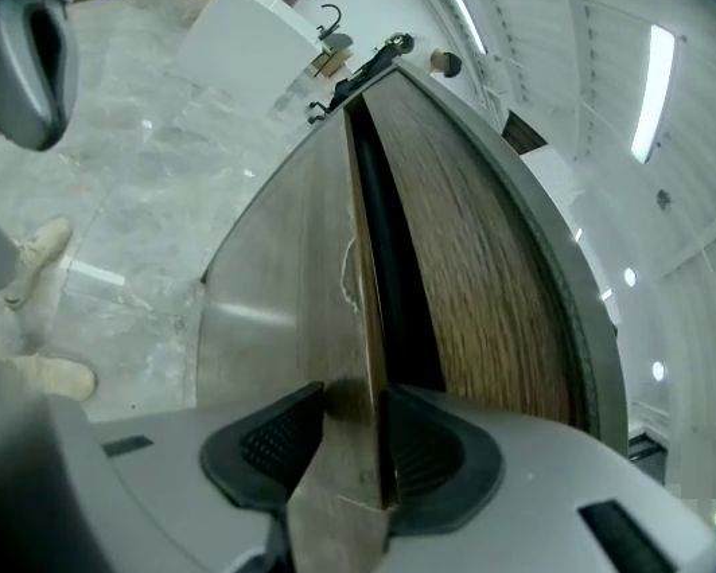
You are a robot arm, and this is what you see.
Looking at the point at (442, 308) and the cabinet door located at (291, 285), the one further back is the cabinet door located at (291, 285).
From where the picture was taken, the point at (438, 168) is about 4 inches away.
Comparing how far the point at (357, 355) and the point at (475, 366) are from the camera, the nearer is the point at (475, 366).
The range from the camera to the point at (522, 277) is 3 inches.
Between the point at (425, 435) and the point at (307, 455), the greater distance from the camera belongs to the point at (307, 455).
